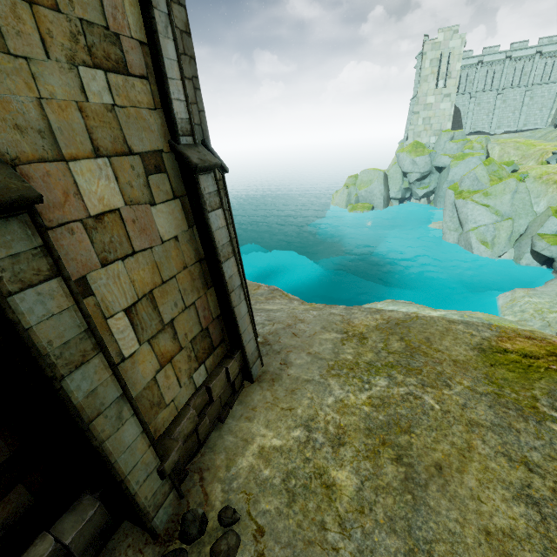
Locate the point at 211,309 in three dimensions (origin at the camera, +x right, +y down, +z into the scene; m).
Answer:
(-1.64, 0.75, 6.75)

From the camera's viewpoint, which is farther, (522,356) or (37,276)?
(522,356)

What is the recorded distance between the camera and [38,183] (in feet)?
11.6

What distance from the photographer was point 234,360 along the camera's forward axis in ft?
23.4

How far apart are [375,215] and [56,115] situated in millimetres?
43462

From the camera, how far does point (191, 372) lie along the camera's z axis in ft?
20.2

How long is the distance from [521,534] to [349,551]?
2865 millimetres

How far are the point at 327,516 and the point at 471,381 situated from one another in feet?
16.7

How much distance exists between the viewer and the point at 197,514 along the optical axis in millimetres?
4902

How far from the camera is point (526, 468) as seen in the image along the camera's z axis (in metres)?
5.51

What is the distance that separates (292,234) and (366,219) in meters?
26.0

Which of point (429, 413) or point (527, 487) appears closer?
point (527, 487)

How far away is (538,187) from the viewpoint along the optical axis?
24438 mm

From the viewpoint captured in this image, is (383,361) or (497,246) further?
(497,246)

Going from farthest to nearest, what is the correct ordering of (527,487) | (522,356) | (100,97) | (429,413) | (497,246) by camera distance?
(497,246) → (522,356) → (429,413) → (527,487) → (100,97)

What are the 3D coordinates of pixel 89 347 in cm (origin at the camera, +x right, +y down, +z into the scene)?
(-257, 94, 379)

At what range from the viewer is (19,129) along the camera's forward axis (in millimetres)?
3344

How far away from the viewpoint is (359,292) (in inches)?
931

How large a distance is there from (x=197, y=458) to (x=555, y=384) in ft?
28.9

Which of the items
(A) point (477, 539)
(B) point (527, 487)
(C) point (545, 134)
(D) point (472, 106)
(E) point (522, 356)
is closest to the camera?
(A) point (477, 539)

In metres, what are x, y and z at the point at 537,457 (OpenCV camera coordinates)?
(5.25, 3.63, 5.65)

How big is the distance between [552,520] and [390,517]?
8.73 feet

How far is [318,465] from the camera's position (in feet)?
19.4
